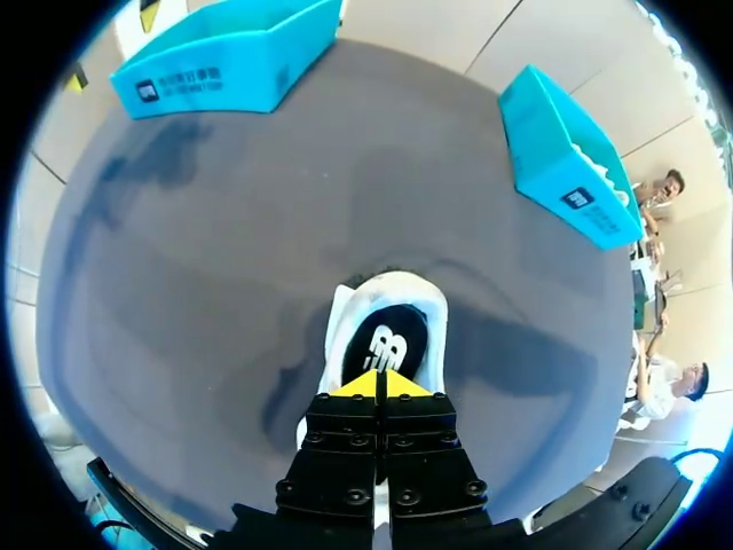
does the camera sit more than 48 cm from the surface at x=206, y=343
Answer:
No.
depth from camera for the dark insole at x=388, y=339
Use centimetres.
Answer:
Around 16.7 cm.
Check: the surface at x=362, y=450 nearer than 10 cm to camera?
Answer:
Yes.
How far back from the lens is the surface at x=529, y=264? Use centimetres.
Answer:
Around 32.7 cm.
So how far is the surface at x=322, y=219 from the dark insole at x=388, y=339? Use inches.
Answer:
Around 6.2 in.
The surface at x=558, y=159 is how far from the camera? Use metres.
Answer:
Around 0.249 m.
